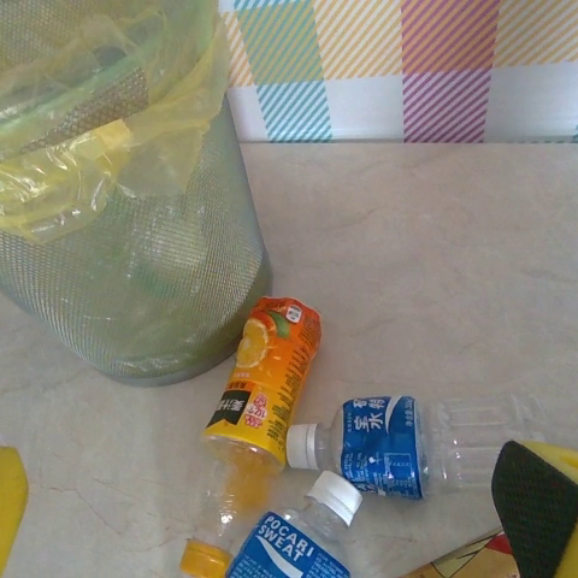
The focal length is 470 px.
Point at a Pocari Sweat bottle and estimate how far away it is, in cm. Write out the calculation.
Pixel: (393, 448)
Endpoints: (415, 398), (416, 498)
Apparent size = sqrt((416 - 415)**2 + (498 - 398)**2) = 100 px
Real size ~ 6.1 cm
Distance from the camera = focal length * real size / apparent size = 470 * 6.1 / 100 = 28.7 cm
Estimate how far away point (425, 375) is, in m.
0.37
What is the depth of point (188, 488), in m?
0.37
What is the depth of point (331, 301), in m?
0.44
